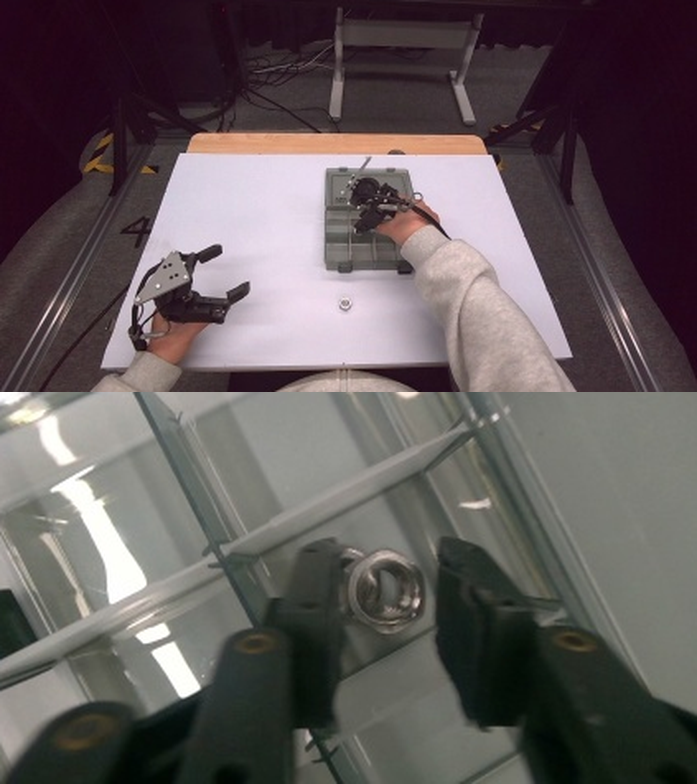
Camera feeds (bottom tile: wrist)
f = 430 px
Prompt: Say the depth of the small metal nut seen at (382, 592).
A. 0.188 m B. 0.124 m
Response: B.

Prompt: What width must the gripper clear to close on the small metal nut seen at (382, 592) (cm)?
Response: 2.2 cm.

